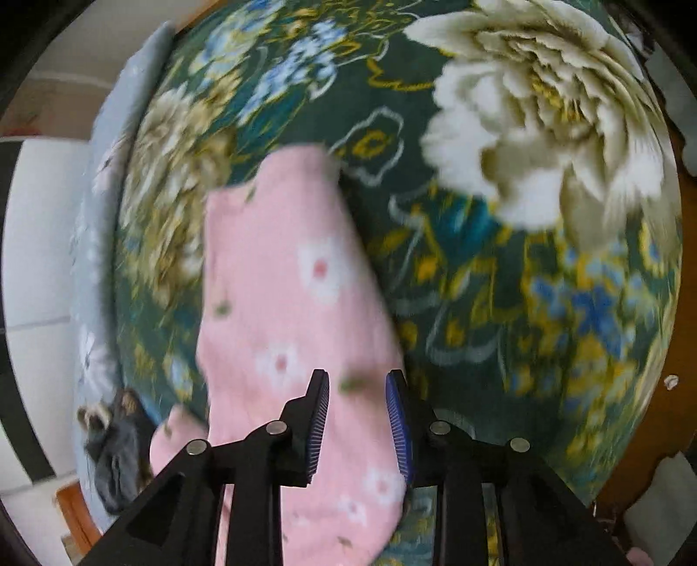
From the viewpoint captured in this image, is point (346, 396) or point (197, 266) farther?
point (197, 266)

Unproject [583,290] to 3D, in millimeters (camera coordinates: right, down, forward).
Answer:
(129, -8, 109)

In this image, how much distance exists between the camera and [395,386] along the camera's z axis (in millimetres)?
102

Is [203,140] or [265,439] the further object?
[203,140]

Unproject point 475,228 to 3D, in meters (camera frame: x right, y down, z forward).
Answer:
(0.067, -0.041, 0.132)

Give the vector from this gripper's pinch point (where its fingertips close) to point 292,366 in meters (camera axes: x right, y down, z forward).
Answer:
(-0.041, 0.005, 0.045)

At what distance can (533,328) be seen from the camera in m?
0.124

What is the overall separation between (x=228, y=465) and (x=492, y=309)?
0.461ft

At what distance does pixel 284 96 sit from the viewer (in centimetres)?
17.9

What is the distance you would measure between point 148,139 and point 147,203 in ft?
0.498

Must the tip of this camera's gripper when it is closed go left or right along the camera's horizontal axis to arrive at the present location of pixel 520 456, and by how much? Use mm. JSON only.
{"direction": "right", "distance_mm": 49}

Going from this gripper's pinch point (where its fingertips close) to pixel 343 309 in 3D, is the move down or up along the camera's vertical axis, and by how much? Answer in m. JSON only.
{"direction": "up", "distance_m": 0.033}

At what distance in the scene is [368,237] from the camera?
0.521ft

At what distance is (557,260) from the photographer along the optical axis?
0.376ft

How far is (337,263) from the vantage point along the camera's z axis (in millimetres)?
153

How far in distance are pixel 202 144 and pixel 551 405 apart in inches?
15.51

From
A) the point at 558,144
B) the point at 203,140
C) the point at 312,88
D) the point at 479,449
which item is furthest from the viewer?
the point at 203,140

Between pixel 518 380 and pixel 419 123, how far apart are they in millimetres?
166

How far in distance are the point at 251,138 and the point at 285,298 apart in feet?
0.511

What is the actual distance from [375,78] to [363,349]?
19.1 cm

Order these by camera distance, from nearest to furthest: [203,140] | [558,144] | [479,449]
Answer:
[479,449]
[558,144]
[203,140]

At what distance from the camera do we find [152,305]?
0.309 m

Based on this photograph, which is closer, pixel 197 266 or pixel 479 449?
pixel 479 449

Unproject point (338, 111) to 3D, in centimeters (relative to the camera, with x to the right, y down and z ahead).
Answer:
(-1.0, -14.2, 16.1)

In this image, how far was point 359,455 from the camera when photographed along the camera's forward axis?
0.156 m

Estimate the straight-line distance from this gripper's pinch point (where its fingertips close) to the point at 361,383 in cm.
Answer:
2.4

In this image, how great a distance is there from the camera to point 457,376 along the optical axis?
14.5 cm
